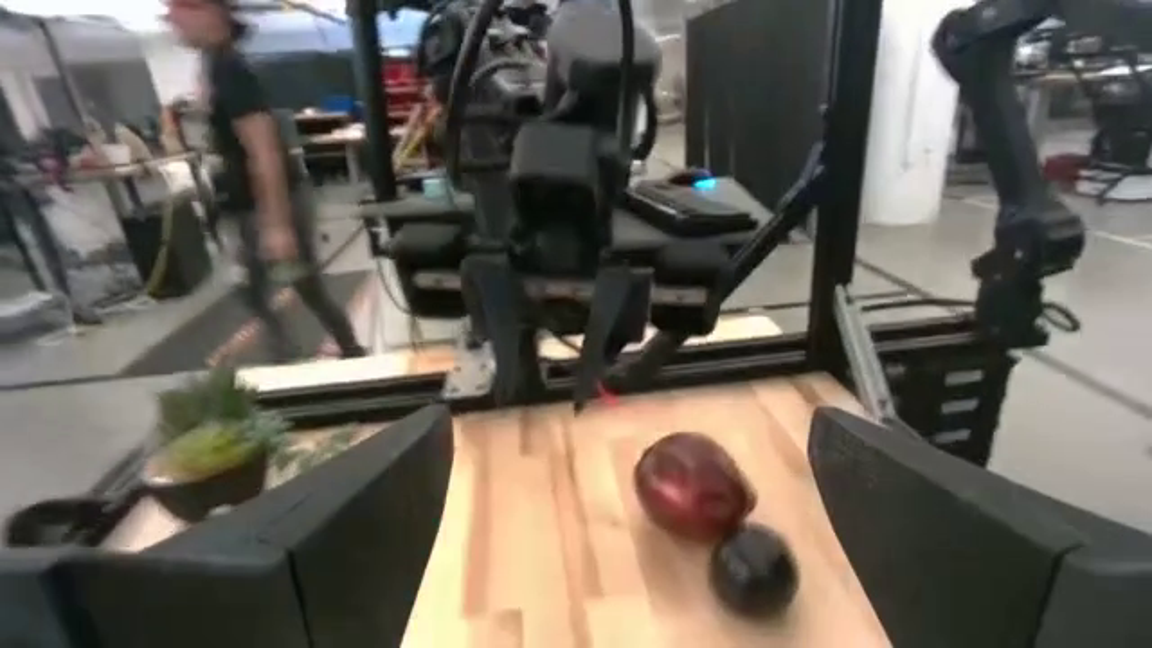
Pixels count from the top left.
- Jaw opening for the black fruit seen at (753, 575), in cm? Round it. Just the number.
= 5
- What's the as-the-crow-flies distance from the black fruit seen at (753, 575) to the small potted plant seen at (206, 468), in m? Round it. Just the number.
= 0.44
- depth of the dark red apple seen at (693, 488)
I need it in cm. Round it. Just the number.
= 42
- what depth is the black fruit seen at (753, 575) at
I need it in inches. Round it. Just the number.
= 15
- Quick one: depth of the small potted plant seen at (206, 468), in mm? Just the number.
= 477
